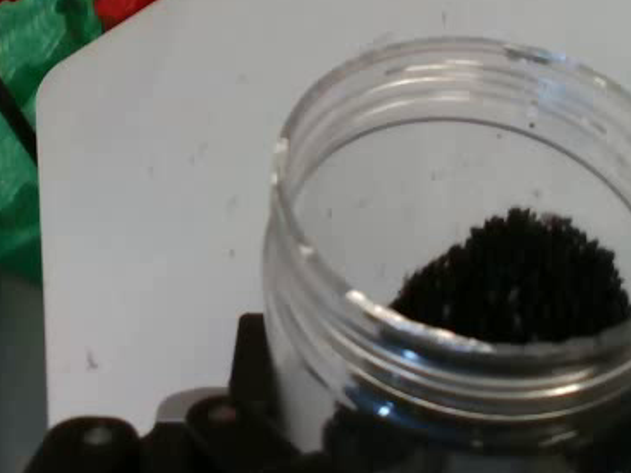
(1) Give me the range from the camera to the bare desk seen at (202, 198). [inches]
Solution: 28.7
(2) Guess how far point (131, 176) is from the lens. [inches]
Solution: 30.6
(3) please estimate depth for point (160, 167)
[inches]
Solution: 30.2
(4) Which is the far one, point (136, 351) or point (42, 7)?
Solution: point (42, 7)
(5) Point (257, 305) and point (91, 191): which is further from the camera?
Solution: point (91, 191)
(6) Estimate how far from the lens point (202, 279) is. [inches]
Solution: 27.4
(7) Quick check: how far is point (202, 279) from point (136, 351) (inches)?
Solution: 2.6
